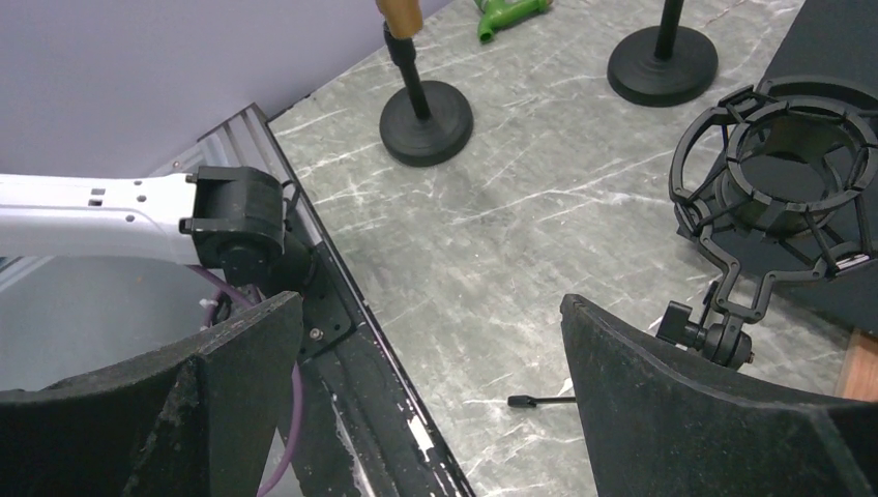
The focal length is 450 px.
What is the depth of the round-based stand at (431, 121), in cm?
52.7
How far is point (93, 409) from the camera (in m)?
0.06
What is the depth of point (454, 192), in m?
0.49
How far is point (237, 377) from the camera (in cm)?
10.4
